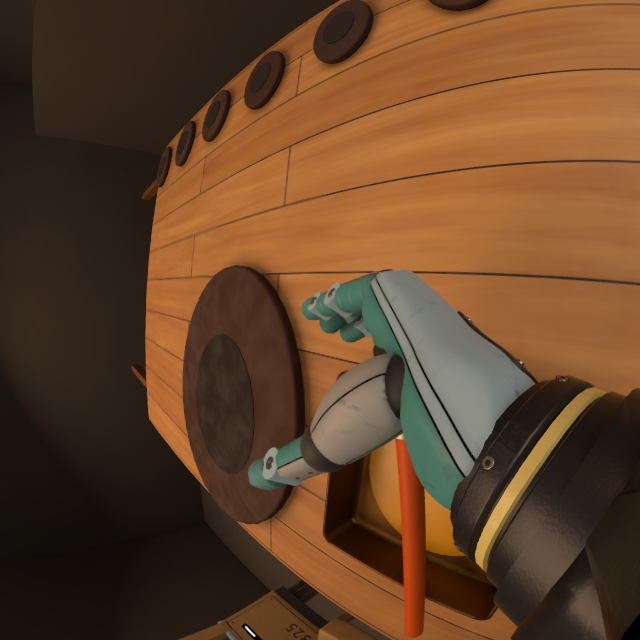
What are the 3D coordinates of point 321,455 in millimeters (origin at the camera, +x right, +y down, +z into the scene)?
(1, 53, 114)

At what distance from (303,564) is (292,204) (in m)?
0.62

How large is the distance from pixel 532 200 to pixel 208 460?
0.75m

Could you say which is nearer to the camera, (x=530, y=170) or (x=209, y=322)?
(x=530, y=170)

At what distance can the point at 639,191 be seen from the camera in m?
0.15

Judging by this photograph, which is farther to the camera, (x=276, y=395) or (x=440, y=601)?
(x=276, y=395)

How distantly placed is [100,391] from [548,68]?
281.7 centimetres

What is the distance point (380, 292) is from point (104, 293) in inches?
99.38

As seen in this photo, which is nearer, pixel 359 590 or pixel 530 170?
pixel 530 170

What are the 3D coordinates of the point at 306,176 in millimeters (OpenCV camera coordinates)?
(-20, -217, 441)

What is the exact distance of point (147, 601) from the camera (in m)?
1.49

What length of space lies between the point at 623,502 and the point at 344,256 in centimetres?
38.3

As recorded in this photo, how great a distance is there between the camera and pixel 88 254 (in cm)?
187.8

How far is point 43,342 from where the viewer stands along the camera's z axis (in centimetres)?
167.2

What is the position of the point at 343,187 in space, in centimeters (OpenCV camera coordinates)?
(3.1, -17.5, 39.0)

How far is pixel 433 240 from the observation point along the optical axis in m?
0.30

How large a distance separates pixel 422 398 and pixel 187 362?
0.72m

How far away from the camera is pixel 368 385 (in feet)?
0.32

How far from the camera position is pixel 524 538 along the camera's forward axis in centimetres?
4.1

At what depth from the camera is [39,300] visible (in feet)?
5.35

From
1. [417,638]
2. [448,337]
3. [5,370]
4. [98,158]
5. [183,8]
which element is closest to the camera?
[448,337]

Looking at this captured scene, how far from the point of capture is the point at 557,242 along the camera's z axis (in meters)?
0.21

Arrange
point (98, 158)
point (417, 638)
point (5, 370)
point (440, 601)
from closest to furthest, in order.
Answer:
point (440, 601) < point (417, 638) < point (5, 370) < point (98, 158)
